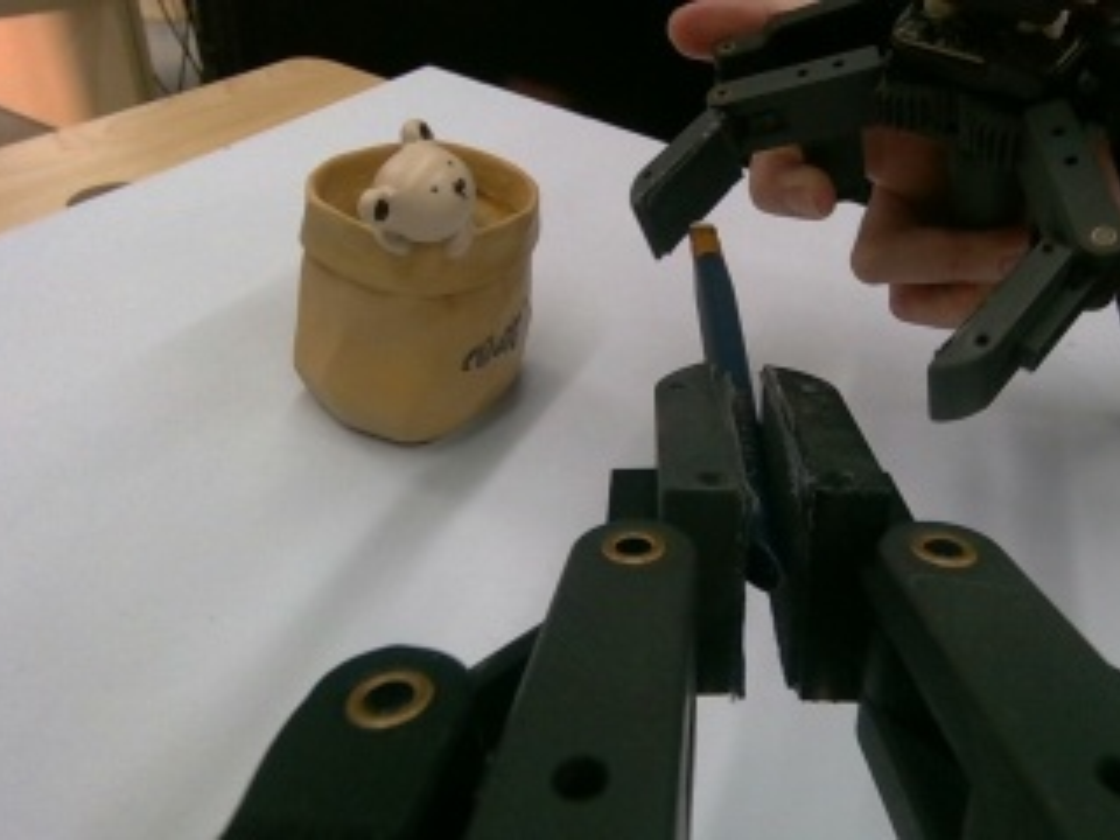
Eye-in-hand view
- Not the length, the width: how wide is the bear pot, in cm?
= 7.3
